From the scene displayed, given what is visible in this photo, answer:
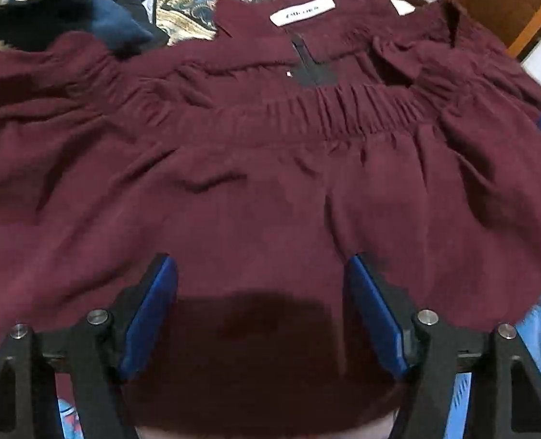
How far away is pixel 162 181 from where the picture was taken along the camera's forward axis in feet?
0.430

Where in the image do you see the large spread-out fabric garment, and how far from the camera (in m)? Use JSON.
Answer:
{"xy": [242, 180], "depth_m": 0.140}

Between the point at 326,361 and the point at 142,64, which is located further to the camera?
the point at 142,64

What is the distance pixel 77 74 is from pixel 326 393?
7.49 inches

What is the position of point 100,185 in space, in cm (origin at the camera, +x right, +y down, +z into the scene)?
(-8.1, -1.4, 12.3)

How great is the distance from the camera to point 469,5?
1.216m

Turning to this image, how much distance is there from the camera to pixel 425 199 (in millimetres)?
137

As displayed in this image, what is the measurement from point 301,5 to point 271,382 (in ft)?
0.963

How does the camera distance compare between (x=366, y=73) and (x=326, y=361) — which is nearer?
(x=326, y=361)

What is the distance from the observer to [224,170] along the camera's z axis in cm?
14.0

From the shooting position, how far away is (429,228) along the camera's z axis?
133 millimetres

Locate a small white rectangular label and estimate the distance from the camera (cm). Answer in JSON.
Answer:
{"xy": [301, 12], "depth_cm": 22.3}

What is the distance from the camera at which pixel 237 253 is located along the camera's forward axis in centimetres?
12.6

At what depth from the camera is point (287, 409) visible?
10.0 cm

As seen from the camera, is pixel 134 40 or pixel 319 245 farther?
pixel 134 40

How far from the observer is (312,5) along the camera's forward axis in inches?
8.75

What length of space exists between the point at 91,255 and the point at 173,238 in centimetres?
3.8

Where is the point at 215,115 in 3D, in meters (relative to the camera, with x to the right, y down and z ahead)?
(-0.031, -0.058, 0.158)

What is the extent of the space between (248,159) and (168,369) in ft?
0.349
